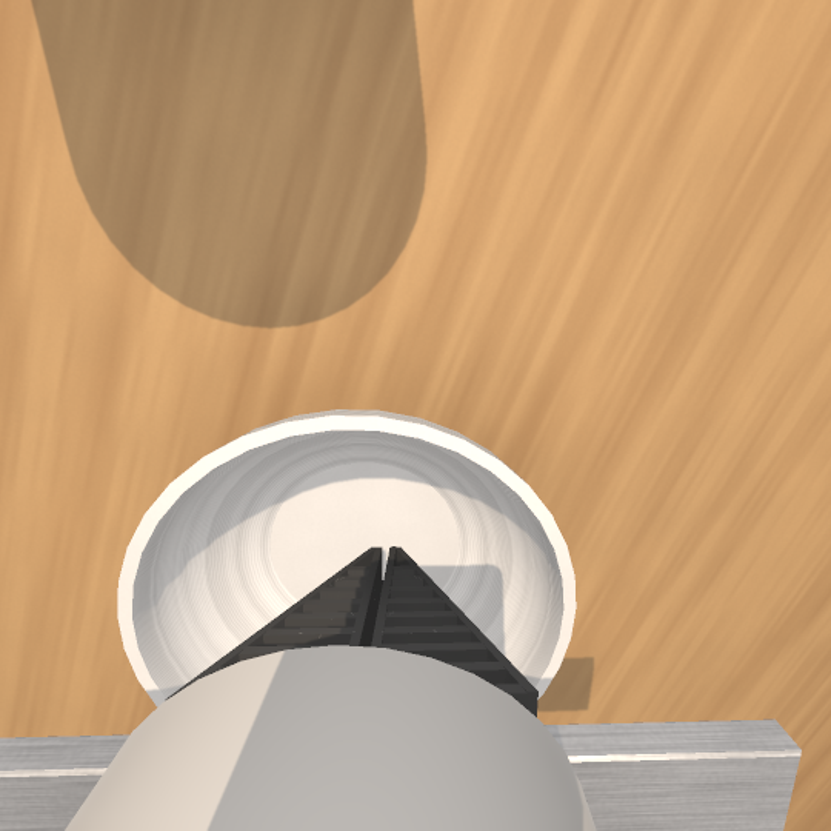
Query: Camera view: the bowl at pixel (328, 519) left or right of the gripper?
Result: left
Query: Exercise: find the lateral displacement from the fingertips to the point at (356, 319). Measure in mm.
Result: left: 7mm
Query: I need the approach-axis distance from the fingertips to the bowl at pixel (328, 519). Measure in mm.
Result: 7mm
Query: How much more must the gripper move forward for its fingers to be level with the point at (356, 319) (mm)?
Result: 6mm
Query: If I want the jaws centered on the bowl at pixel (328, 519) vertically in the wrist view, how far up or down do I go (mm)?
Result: up: 11mm
